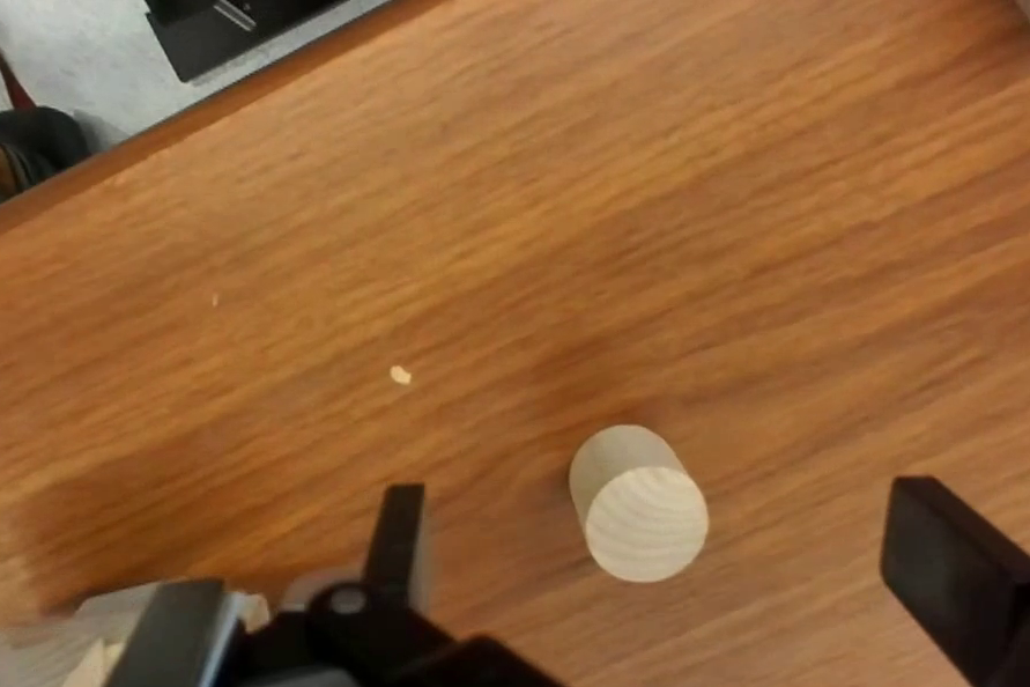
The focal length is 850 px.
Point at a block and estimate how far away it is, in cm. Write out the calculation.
Position in the image: (632, 487)
Endpoints: (614, 427), (664, 577)
Apparent span = √((664 − 614)² + (577 − 427)²) = 158 px
True span ≈ 3.8 cm
Depth = focal length × true span ÷ apparent span = 850 × 3.8 ÷ 158 = 20.4 cm
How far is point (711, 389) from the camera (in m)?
0.214
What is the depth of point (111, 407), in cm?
21.0
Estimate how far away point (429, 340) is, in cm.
20.8
